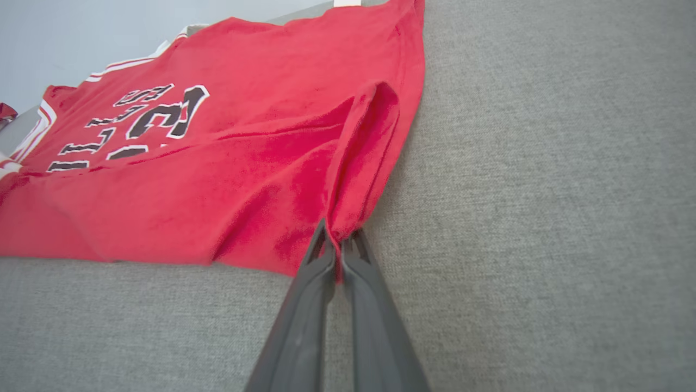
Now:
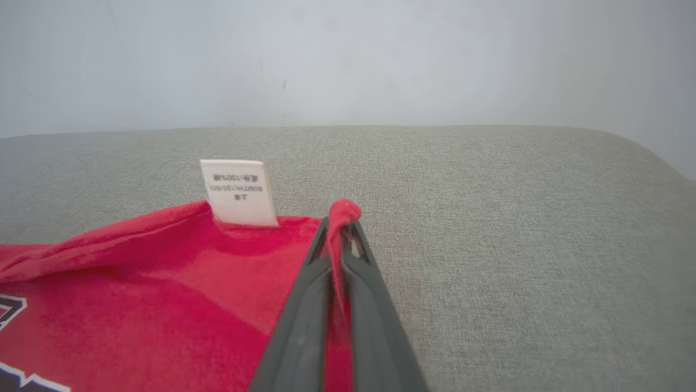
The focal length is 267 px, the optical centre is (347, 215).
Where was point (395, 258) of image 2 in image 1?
[426, 35]
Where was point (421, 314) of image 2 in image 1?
[457, 57]
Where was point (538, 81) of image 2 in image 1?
out of view
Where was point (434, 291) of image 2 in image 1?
[466, 43]
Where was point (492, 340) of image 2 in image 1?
[523, 56]
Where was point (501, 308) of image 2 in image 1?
[528, 39]
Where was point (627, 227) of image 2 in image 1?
out of view
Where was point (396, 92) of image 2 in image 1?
out of view
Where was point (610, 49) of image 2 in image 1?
out of view
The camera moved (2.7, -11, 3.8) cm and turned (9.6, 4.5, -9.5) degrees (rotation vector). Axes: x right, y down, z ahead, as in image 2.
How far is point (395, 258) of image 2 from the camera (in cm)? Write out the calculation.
Match in image 1: (426, 35)
Lens distortion: small
Without the rotation = (426, 35) rotated by (-9.6, -4.5, 9.5) degrees = (420, 109)
Parallax in y = 109 - 258 = -149 px
Pixels from centre = 109 - 215 = -106 px
Depth = (focal length * move down - pixels from centre * move ahead) / parallax = (267 * (-11) - (-106) * 3.8) / (-149) = (-2937 - (-402.8)) / (-149) = -2534.2 / (-149) = 17.0 cm
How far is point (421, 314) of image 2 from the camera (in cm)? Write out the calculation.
Match in image 1: (457, 57)
Lens distortion: small
Without the rotation = (457, 57) rotated by (-9.6, -4.5, 9.5) degrees = (445, 132)
Parallax in y = 132 - 314 = -182 px
Pixels from centre = 132 - 215 = -83 px
Depth = (focal length * move down - pixels from centre * move ahead) / parallax = (267 * (-11) - (-83) * 3.8) / (-182) = (-2937 - (-315.4)) / (-182) = -2621.6 / (-182) = 14.4 cm
